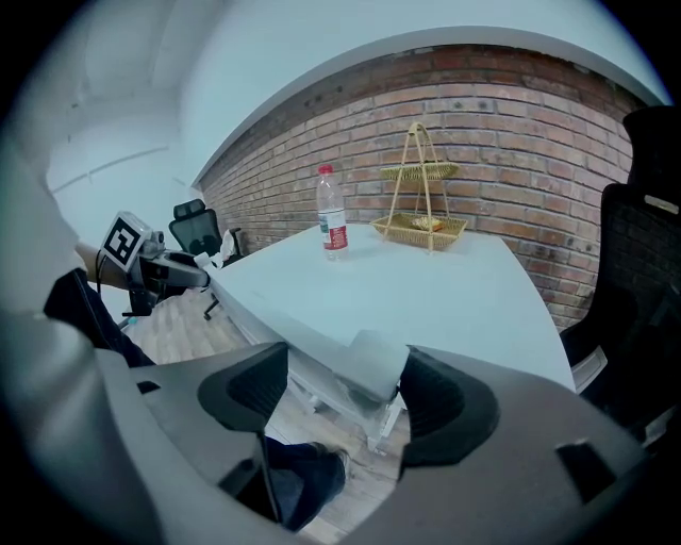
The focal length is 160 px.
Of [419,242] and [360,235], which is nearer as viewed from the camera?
[419,242]

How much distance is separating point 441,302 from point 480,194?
47.5 cm

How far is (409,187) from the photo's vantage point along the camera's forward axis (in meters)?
0.55

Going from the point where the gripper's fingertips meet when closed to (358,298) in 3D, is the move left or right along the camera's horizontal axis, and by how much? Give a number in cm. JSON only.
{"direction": "right", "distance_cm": 3.5}

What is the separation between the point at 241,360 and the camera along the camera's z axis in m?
0.06

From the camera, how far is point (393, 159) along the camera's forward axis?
530mm

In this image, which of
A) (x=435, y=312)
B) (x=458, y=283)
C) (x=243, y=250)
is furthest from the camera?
(x=243, y=250)

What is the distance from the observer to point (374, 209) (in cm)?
66.8

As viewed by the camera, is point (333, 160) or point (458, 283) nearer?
point (458, 283)

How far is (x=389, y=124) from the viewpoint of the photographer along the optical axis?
1.533 feet

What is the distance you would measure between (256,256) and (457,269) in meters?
0.59

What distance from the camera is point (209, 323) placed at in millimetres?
1269

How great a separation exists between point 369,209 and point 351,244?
27.1cm

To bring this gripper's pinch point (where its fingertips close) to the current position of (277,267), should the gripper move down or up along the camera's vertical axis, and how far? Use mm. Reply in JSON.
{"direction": "up", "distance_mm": 52}

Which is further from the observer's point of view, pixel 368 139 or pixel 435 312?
pixel 368 139

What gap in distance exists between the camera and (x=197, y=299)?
1.62m

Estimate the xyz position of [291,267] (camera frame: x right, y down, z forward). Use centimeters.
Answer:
(-13.1, 0.1, 41.0)

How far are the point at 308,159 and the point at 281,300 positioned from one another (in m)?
0.75

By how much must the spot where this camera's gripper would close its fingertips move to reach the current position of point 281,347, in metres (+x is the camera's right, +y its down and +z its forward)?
(-0.027, -0.007, -0.023)

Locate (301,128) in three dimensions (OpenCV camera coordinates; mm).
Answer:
(-200, -701, 653)

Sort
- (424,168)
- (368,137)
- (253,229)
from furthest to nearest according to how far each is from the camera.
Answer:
(253,229) → (368,137) → (424,168)

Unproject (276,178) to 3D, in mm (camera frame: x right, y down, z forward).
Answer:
(-410, -560, 901)

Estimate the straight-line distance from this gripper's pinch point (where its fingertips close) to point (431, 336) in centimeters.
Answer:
14.8

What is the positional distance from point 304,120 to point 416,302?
918 millimetres

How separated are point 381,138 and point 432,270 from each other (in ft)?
1.76

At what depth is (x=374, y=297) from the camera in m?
0.27

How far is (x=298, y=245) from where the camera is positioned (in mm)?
563
